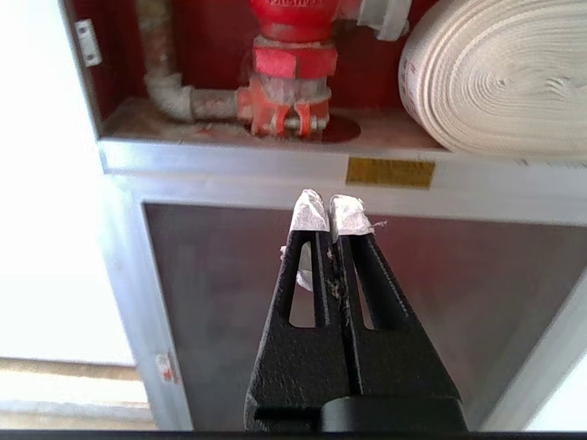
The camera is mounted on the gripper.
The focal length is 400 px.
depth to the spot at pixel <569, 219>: 44.1 centimetres
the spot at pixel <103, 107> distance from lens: 43.4 centimetres
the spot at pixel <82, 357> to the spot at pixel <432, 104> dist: 108.3 centimetres
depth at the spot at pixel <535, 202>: 42.8 centimetres
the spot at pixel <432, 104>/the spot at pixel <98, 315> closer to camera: the spot at pixel <432, 104>
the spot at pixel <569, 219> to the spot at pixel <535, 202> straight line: 5.2 centimetres
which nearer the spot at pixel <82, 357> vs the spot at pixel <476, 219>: the spot at pixel <476, 219>
